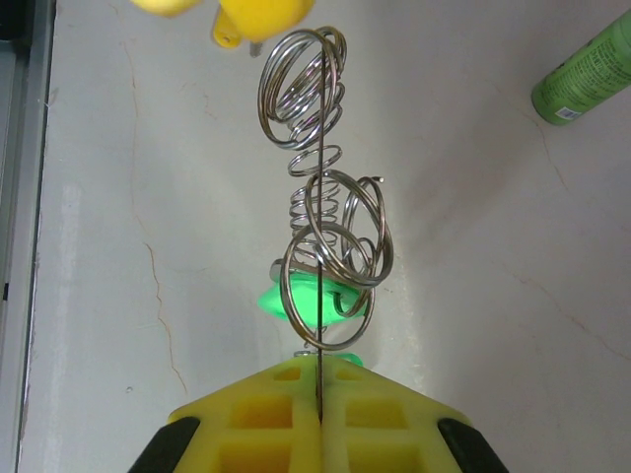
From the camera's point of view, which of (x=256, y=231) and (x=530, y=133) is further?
(x=530, y=133)

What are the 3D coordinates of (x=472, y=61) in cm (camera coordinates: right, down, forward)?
(15.1, -16.6, 36.6)

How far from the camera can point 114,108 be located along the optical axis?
269mm

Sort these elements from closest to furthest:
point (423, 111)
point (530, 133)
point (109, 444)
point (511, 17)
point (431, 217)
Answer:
1. point (109, 444)
2. point (431, 217)
3. point (423, 111)
4. point (530, 133)
5. point (511, 17)

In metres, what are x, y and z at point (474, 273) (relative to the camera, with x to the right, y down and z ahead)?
(0.126, 0.029, 0.303)

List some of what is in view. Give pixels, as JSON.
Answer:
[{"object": "green key", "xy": [304, 302]}, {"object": "keyring", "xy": [326, 288]}]

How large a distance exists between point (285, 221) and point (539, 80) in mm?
302

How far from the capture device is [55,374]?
8.60 inches

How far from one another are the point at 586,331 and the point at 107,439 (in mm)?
354

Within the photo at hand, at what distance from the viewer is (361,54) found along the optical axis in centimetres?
33.5

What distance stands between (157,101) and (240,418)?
0.27 meters

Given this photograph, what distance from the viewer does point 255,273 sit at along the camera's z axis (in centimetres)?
26.2

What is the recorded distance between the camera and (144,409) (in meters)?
0.22

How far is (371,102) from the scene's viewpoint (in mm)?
323

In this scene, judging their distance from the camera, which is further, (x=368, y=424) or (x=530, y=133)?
(x=530, y=133)

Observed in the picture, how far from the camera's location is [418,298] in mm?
286

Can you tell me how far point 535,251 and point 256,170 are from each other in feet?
0.79

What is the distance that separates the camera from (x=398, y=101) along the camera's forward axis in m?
0.33
